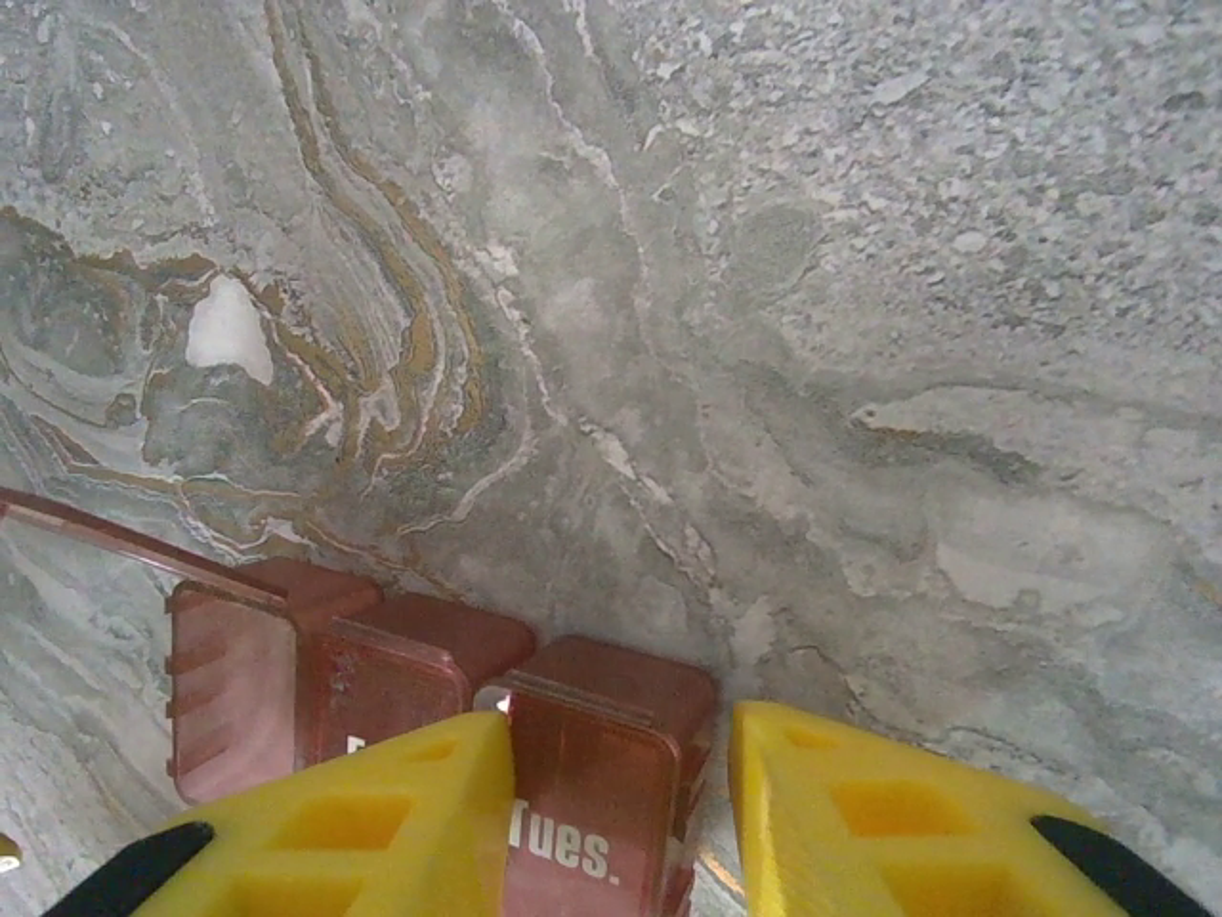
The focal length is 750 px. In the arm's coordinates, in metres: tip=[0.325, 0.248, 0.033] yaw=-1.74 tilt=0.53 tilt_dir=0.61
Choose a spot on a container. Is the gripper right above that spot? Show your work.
Container: at (608, 721)
Where the gripper would land: (622, 741)
Gap right in the image ~ -0.001 m
Gap up in the image ~ 0.004 m
Image right, in the arm's axes = (cos(yaw), sin(yaw)) = (cos(-1.74), sin(-1.74)) = (-0.168, -0.986)
Image up, in the arm's axes = (-sin(yaw), cos(yaw)) = (0.986, -0.168)
Move = gap right * image right + gap up * image up = -0.001 * (-0.168, -0.986) + 0.004 * (0.986, -0.168) = (0.004, 0.000) m
New position = tip + move = (0.325, 0.248) + (0.004, 0.000) = (0.329, 0.248) m
Length of the move = sqrt(0.004**2 + 0.000**2) = 0.004 m
Lined up (within 0.02 m)? 0.004 < 0.02, so yes
